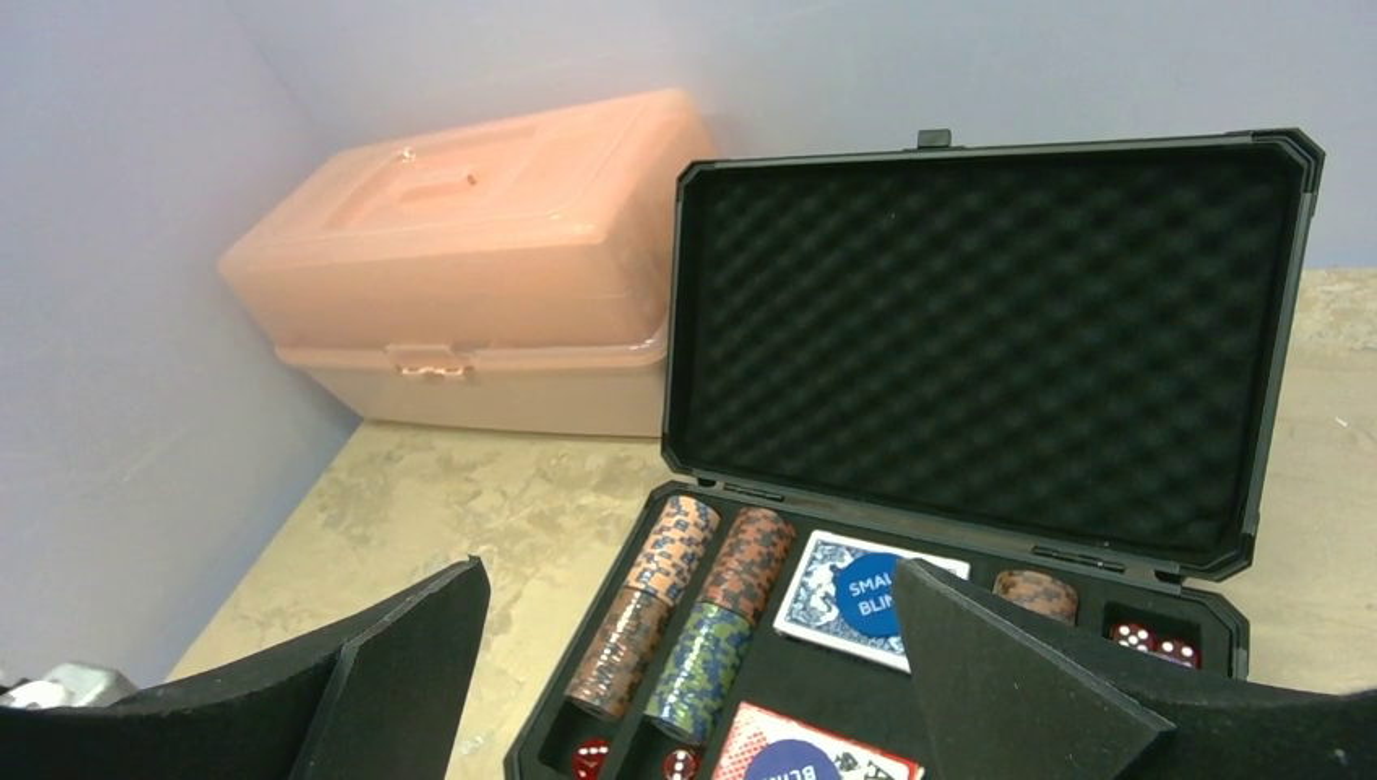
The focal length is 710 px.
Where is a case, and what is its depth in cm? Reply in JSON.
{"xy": [452, 277], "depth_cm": 50.7}
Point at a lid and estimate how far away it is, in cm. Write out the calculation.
Pixel: (983, 324)
Edge pixels: (676, 251), (1282, 360)
Span in pixels = sqrt((1282 - 676)^2 + (360 - 251)^2) = 616 px
Actual span ≈ 33.2 cm
Depth = focal length * actual span / span in pixels = 710 * 33.2 / 616 = 38.3 cm
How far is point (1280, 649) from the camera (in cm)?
35.4
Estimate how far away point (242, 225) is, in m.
0.662
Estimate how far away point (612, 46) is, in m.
0.560
